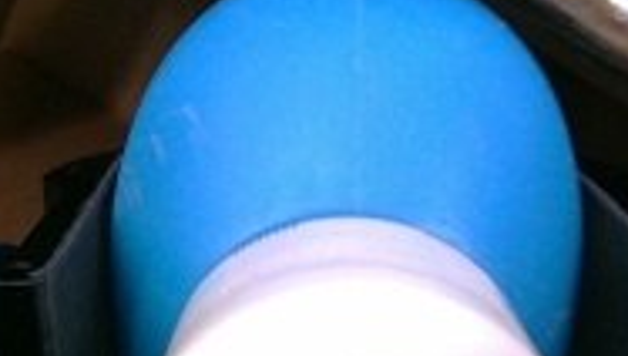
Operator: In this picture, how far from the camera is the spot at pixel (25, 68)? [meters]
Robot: 0.228 meters
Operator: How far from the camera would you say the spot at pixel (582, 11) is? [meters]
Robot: 0.071 meters
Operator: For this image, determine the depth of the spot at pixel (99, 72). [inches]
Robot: 9.3 inches
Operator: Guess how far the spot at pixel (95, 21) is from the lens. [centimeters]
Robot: 23.0 centimeters
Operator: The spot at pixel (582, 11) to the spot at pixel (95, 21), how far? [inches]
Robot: 7.4 inches
